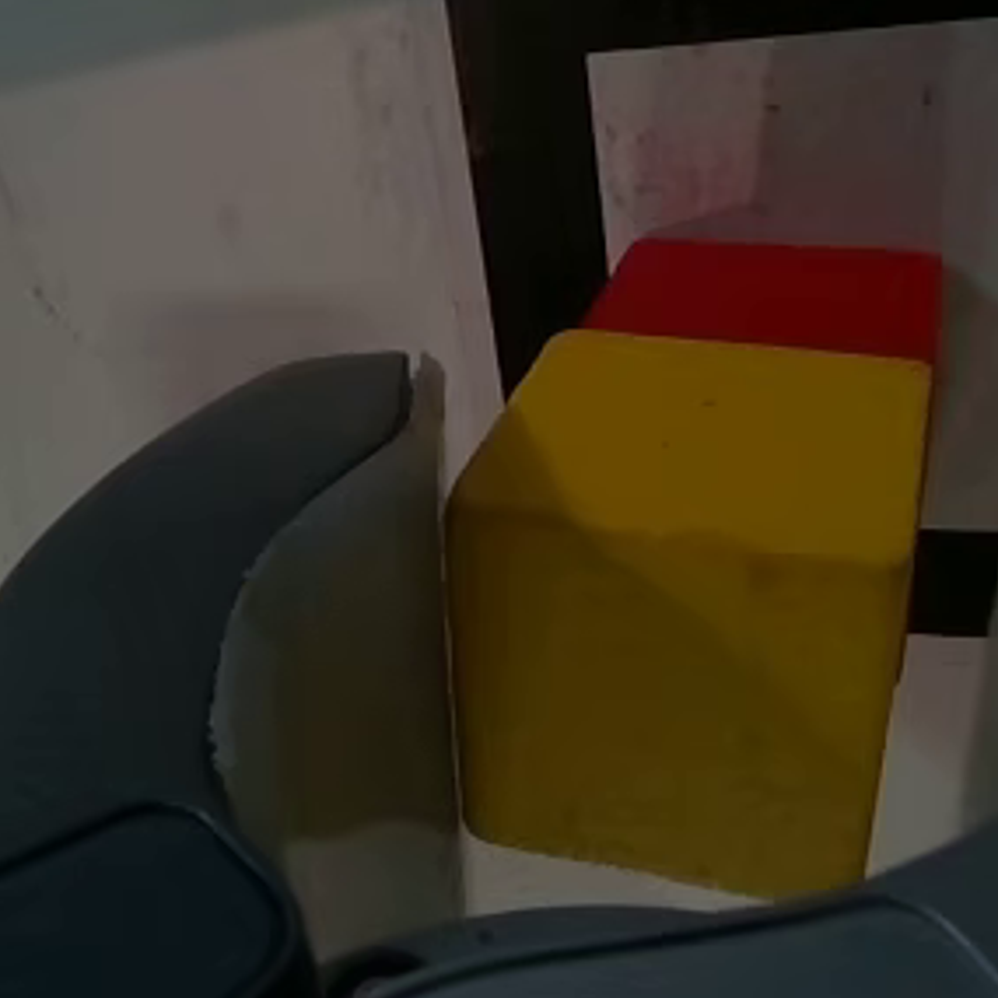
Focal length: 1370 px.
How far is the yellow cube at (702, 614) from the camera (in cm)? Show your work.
Physical size ~ 3.8 cm
Edge pixels: (448, 589), (904, 634)
Apparent size = sqrt((904 - 448)**2 + (634 - 589)**2) = 458 px
Distance = focal length * physical size / apparent size = 1370 * 3.8 / 458 = 11.4 cm
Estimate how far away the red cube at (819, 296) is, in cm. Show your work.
Physical size ~ 4.0 cm
Edge pixels: (613, 274), (943, 310)
Apparent size = sqrt((943 - 613)**2 + (310 - 274)**2) = 332 px
Distance = focal length * physical size / apparent size = 1370 * 4.0 / 332 = 16.5 cm
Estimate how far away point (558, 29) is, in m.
0.18
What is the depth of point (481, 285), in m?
0.20
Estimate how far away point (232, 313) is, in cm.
21.4
